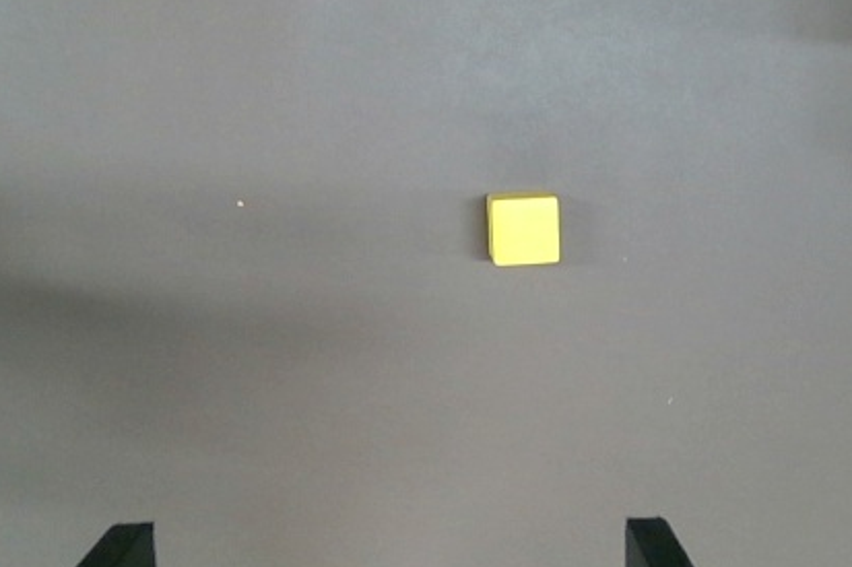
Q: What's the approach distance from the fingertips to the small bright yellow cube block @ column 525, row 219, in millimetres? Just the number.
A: 431
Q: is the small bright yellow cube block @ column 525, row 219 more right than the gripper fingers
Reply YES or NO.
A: YES
